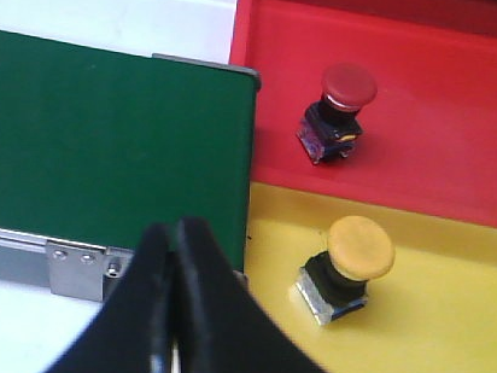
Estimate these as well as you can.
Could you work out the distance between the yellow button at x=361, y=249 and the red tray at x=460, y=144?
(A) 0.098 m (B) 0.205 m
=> (B)
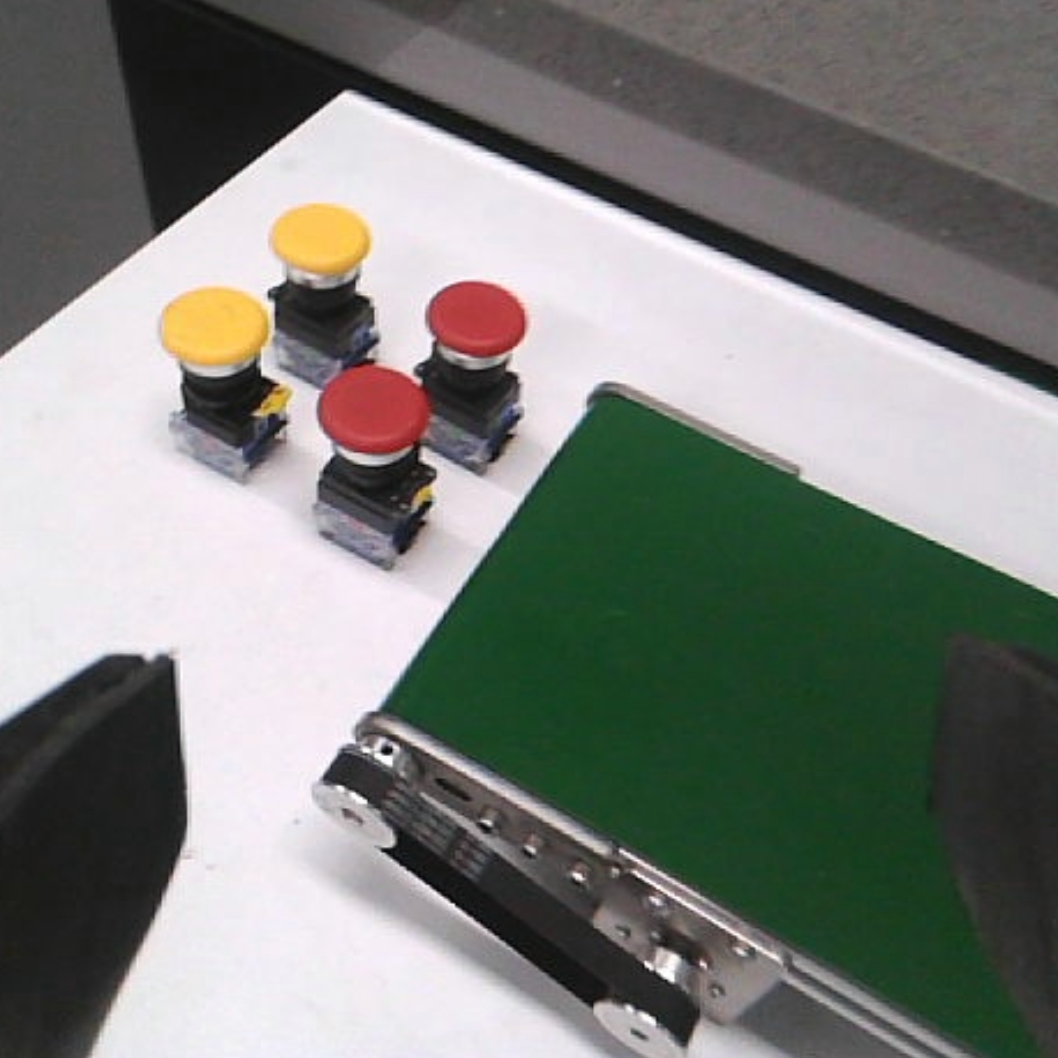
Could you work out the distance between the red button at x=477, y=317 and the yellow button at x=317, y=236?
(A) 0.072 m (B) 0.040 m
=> (A)
